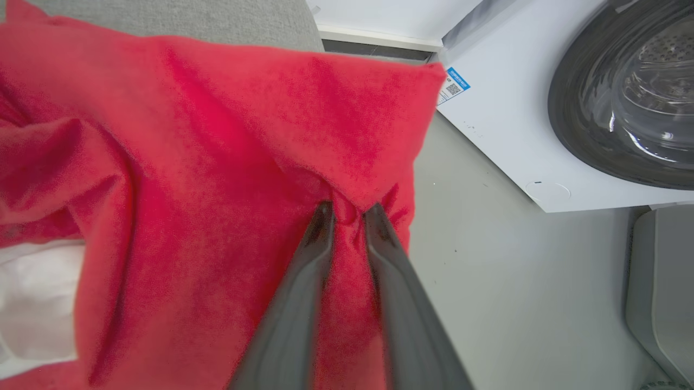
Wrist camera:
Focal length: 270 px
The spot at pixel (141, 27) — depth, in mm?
145
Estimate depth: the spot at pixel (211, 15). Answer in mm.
169
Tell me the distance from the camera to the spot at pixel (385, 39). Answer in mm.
599
